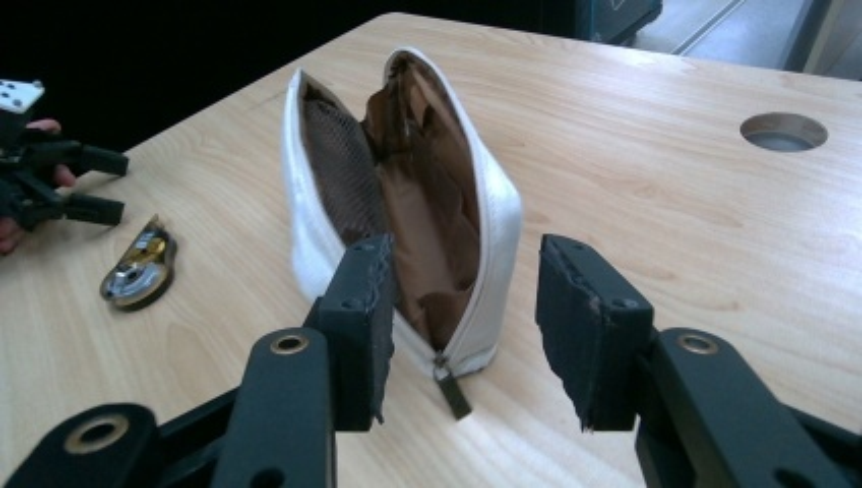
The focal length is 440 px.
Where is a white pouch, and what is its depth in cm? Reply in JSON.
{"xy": [397, 173], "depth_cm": 36.0}
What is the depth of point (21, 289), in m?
0.371
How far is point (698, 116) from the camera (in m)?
0.343
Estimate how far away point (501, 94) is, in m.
0.428
